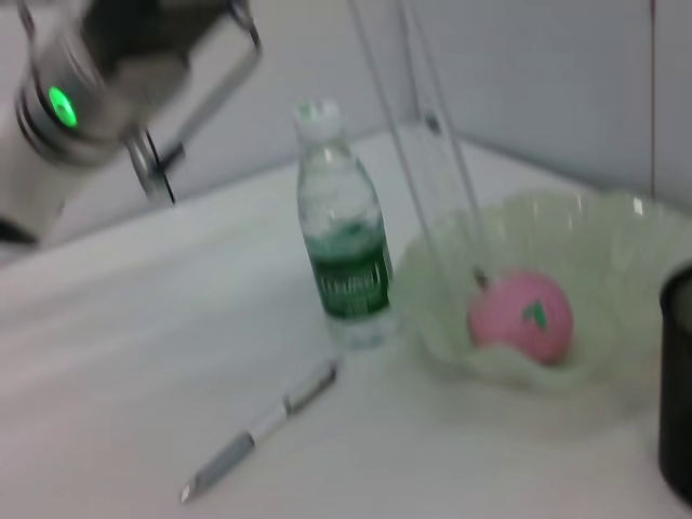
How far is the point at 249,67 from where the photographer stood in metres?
0.816

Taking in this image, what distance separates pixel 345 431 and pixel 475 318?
4.44 inches

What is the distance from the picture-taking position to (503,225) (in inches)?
20.91

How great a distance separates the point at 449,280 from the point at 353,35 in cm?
47.6

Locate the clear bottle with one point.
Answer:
(346, 271)

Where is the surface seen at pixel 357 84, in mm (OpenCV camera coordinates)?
(5, -240, 891)

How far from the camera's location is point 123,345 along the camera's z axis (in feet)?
1.885

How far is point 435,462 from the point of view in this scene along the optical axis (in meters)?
0.388

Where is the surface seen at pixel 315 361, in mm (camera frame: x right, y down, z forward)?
(-29, 76, 497)

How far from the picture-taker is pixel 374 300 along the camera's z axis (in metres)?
0.475

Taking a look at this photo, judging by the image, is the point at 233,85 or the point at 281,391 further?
the point at 233,85

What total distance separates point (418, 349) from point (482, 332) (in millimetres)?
71

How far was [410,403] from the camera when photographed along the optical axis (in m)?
0.436

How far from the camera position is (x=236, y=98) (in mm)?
838

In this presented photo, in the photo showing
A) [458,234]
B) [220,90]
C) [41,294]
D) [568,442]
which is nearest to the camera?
[568,442]

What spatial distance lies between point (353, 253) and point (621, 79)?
0.303m

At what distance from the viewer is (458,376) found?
0.449m

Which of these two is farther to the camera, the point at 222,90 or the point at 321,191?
the point at 222,90
